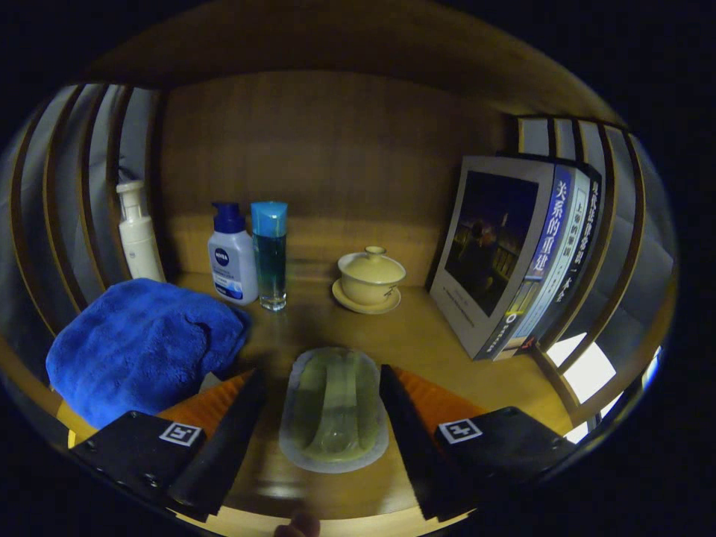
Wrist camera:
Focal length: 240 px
- the saucer seen at (375, 309) → the pump bottle seen at (231, 256) length (centimetres): 18.2
- the blue towel seen at (142, 345) distance from viewpoint (centimetres): 10.7
- pixel (414, 267)/the saucer seen at (375, 309) closer to camera: saucer seen at (375, 309)
- camera range to the blue-capped bottle seen at (269, 254) (centimetres): 24.5
- additional distance the bench seen at (429, 335) beyond the pump bottle seen at (231, 256) (centimetres): 4.0
- pixel (154, 397) camera distance (centimetres): 8.4
